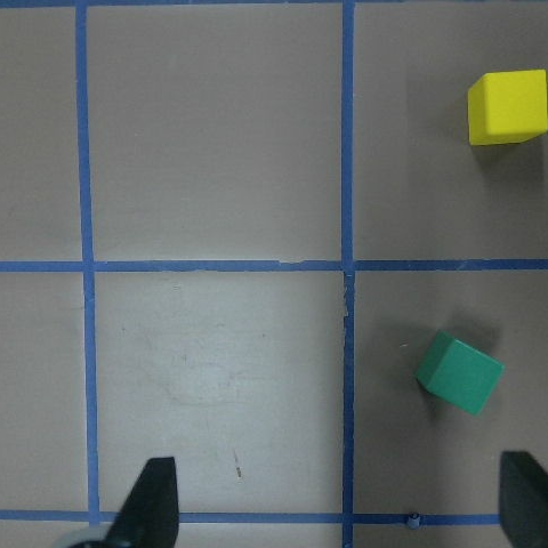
| the green cube seen at (460, 371)_width | 6 centimetres. |
| the yellow cube seen at (507, 106) range from camera | 42 centimetres. |
